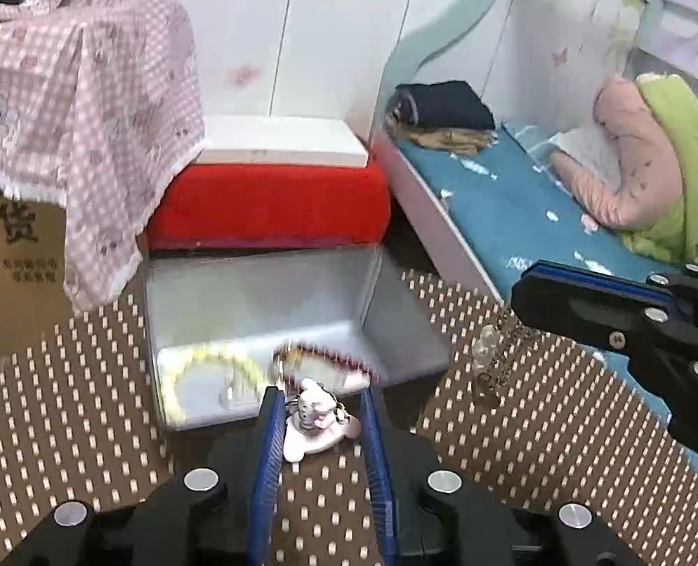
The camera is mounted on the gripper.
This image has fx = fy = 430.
(1) Is the point at (408, 108) more in the foreground than the point at (394, 492)?
Solution: no
(2) Is the dotted desk at (43, 416) less than 4 inches out from the lens?
Solution: no
(3) What's the as-the-crow-flies distance from the dotted desk at (43, 416) to the metal tray at (254, 312)?
Solution: 5.9 inches
(4) Could you figure out which of the draped cardboard box at (1, 254) and the metal tray at (254, 312) is farther away?
Solution: the draped cardboard box
(5) how much farther is the bed at (507, 213) compared to the point at (250, 443)
Solution: 40.5 inches
